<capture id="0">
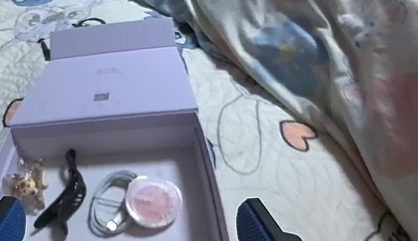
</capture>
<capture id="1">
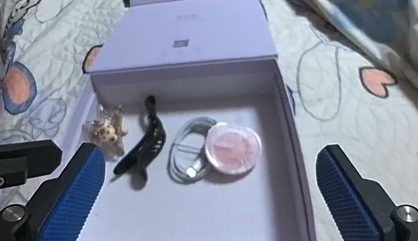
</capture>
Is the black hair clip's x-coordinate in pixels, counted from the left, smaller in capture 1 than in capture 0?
No.
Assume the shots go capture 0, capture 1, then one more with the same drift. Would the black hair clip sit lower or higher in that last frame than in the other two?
Higher.
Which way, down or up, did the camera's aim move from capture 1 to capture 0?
Up.
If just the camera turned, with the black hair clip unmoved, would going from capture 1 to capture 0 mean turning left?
No.
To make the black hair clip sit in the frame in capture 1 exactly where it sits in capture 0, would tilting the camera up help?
Yes.
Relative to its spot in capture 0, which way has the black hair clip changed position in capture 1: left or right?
Right.
